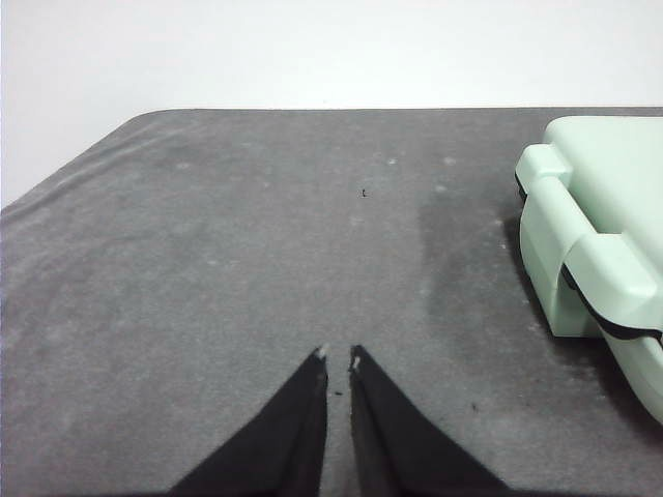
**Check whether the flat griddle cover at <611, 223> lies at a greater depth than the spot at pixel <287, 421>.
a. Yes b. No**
a. Yes

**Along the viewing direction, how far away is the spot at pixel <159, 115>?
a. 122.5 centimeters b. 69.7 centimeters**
b. 69.7 centimeters

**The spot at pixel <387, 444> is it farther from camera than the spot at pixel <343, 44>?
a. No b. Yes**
a. No

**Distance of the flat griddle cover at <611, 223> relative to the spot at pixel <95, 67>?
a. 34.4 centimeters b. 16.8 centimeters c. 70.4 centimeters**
c. 70.4 centimeters

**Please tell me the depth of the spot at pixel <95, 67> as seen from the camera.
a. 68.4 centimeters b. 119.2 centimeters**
a. 68.4 centimeters

